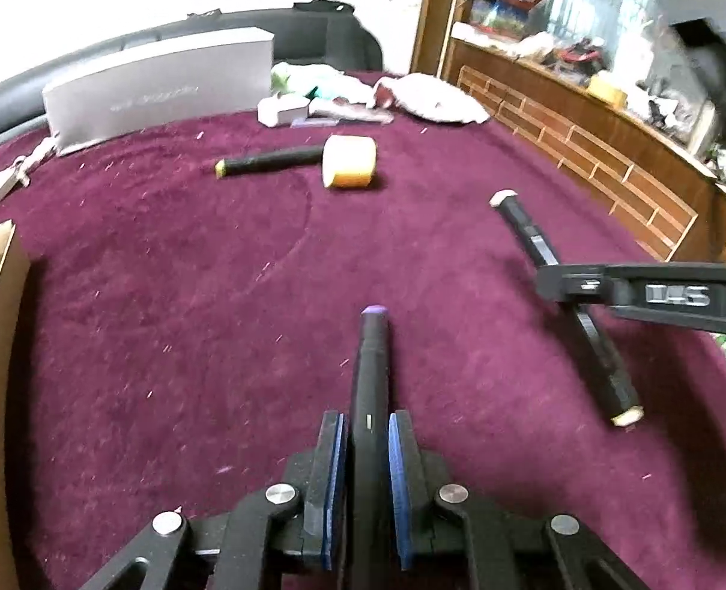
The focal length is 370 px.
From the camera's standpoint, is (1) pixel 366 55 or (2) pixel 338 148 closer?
(2) pixel 338 148

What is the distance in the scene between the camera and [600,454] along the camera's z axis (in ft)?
0.49

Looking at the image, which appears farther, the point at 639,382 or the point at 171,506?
the point at 639,382

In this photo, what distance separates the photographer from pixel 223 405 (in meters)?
0.15

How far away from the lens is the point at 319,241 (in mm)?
238

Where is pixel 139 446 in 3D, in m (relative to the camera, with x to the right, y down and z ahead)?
(-0.098, 0.064, 0.129)

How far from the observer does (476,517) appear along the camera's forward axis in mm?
64

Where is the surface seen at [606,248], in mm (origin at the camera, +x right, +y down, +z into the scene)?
(231, -50, 294)

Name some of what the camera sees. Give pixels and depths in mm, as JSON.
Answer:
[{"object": "maroon cloth", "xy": [151, 315], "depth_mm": 179}, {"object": "cream-ended marker", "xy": [601, 369], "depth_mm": 148}]

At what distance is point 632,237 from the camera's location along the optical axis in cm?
32.2

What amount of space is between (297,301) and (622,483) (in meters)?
0.20

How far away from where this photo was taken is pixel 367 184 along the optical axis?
0.938ft

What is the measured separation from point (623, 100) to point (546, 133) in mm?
264

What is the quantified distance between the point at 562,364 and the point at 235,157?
1.034ft

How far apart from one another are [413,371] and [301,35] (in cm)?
147.3

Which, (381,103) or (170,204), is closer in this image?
(170,204)

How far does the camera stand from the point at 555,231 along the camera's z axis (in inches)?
11.63

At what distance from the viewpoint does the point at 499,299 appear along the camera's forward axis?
0.727 feet
